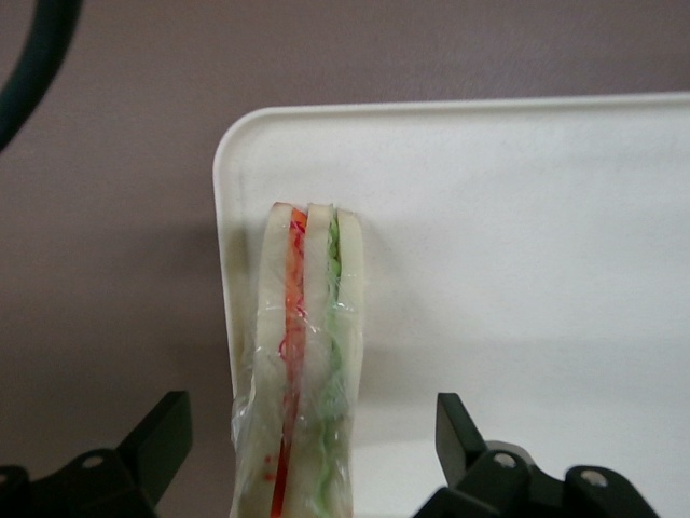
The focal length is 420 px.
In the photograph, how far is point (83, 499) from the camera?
90 millimetres

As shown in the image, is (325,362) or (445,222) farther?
(445,222)

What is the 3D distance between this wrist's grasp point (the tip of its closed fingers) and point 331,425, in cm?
1.4

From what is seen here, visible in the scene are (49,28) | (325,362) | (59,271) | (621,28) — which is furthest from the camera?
(59,271)

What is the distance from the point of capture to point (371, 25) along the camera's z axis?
208mm

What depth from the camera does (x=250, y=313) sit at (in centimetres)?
24.3

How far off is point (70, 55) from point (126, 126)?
0.046 m

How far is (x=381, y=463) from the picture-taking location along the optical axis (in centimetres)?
25.8

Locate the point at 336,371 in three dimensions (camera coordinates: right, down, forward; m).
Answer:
(-0.005, 0.045, 0.178)

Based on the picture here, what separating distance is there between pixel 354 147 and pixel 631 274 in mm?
162

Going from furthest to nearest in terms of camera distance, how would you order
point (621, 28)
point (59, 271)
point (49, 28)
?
point (59, 271) → point (49, 28) → point (621, 28)

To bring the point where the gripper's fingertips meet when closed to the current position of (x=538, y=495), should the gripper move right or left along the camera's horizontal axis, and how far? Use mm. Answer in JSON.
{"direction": "right", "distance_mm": 57}

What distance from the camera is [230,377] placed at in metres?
0.257

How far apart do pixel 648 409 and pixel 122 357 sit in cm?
31.4

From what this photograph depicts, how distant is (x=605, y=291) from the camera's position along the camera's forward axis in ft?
0.735

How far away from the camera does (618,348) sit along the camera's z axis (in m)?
0.230

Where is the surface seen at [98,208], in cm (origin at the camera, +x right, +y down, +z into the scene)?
(-14.4, -3.2, 24.1)

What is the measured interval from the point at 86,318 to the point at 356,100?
0.207 metres

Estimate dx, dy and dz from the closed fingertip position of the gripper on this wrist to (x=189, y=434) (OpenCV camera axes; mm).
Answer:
(-45, 9, -13)

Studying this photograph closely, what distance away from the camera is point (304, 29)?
21.1 cm

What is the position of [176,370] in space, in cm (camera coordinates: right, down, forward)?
(-10.7, 6.6, 25.9)

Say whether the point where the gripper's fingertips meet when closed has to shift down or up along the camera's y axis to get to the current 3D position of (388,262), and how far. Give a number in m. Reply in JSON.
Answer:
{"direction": "up", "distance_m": 0.053}

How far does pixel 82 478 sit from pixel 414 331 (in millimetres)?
173

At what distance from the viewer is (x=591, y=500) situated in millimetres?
89

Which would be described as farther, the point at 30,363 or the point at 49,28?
the point at 30,363

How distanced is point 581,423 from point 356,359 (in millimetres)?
152

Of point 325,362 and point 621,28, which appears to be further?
point 621,28
